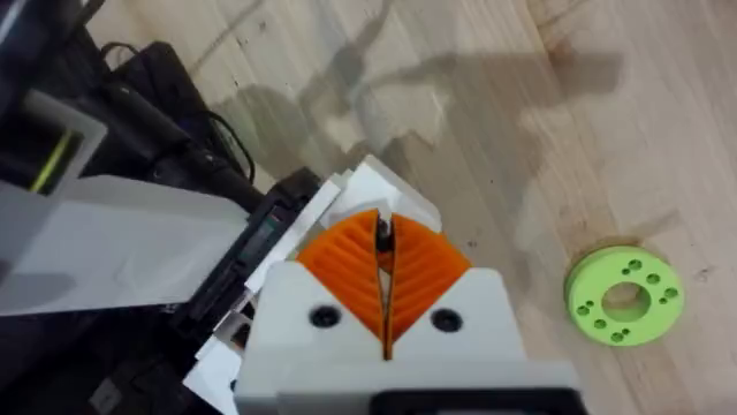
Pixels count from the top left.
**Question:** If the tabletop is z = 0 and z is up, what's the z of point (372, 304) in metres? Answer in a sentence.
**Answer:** It's 0.281 m up.

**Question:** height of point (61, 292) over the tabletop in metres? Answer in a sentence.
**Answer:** It's 0.252 m up.

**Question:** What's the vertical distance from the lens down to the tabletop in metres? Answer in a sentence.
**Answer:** It's 0.368 m up.

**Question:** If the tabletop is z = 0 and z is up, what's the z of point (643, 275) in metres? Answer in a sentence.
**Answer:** Its height is 0.020 m.

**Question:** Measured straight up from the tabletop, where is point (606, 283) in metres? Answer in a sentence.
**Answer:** Its height is 0.021 m.

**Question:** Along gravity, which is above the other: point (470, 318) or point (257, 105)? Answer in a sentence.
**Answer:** Point (470, 318) is higher.

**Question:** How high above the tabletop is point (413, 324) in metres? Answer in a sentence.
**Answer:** It's 0.286 m up.

